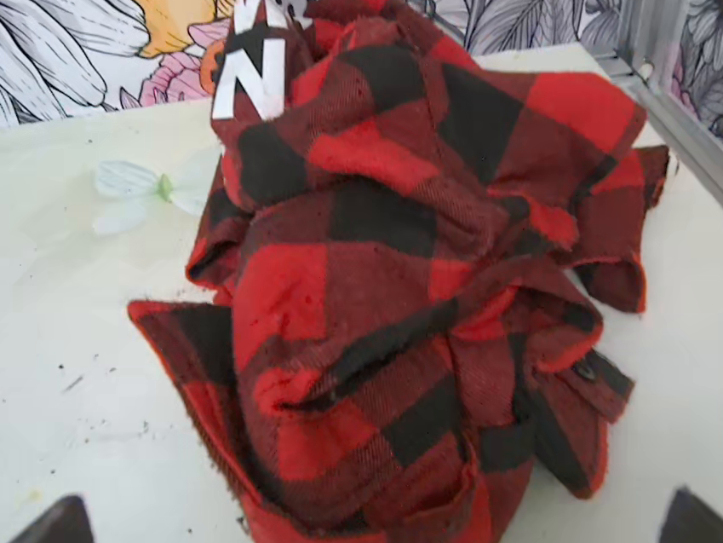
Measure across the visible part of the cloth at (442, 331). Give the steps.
Real size ≈ 22.0 cm
Edge pixels: (196, 240), (626, 399)
Size in the image = √((626 − 196)² + (399 − 240)²) = 458 px
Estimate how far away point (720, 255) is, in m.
0.30
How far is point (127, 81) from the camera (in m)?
0.49
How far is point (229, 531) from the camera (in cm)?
22.0
